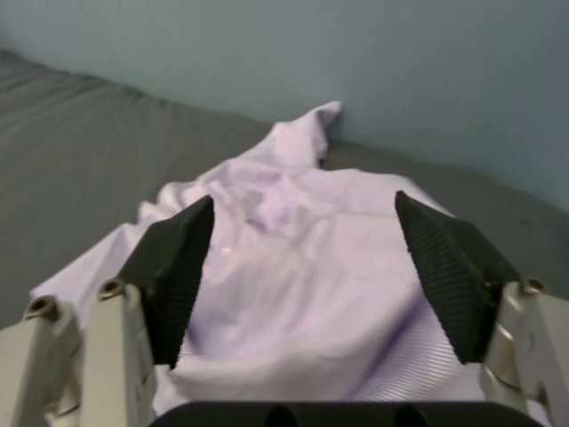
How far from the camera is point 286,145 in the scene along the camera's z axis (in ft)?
1.703

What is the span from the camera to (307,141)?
1.681 feet

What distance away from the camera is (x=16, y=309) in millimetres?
398

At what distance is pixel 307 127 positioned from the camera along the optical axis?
1.726 feet
